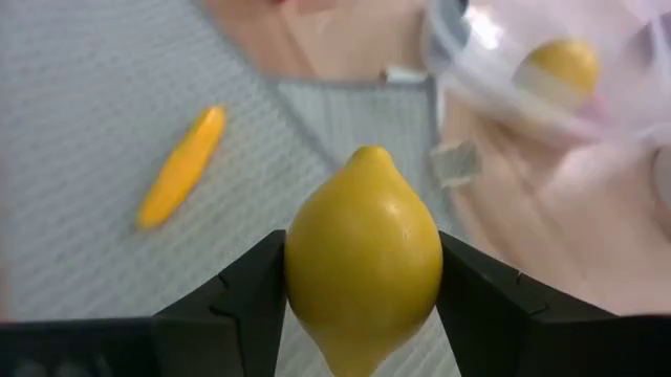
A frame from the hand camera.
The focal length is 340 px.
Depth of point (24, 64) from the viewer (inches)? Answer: ~6.2 in
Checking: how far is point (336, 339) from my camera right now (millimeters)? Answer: ~82 mm
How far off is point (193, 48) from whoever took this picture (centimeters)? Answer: ~18.8 cm
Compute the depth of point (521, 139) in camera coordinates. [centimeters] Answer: ~22.3 cm
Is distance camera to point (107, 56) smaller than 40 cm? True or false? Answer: true
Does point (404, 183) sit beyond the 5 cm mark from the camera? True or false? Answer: true
